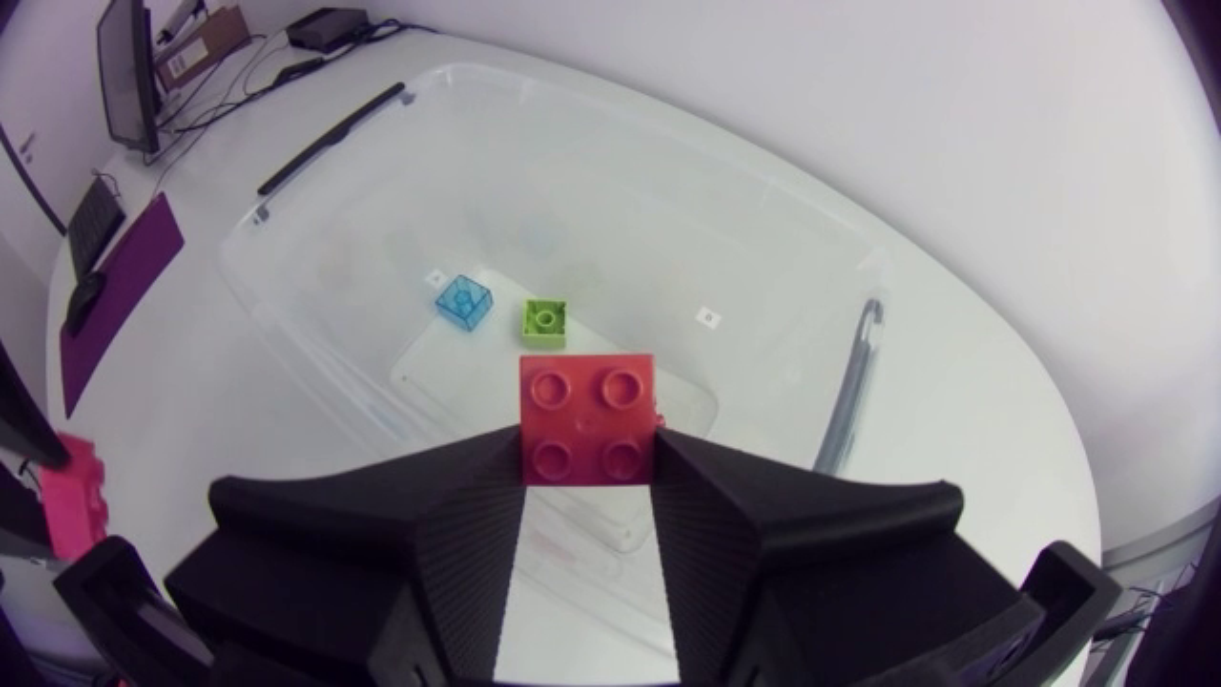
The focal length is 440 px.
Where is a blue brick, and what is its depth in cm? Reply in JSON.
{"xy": [462, 302], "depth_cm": 32.7}
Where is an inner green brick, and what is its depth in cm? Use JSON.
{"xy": [548, 319], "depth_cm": 32.4}
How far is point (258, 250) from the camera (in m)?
0.173
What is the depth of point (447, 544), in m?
0.049
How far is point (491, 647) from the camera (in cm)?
6.6
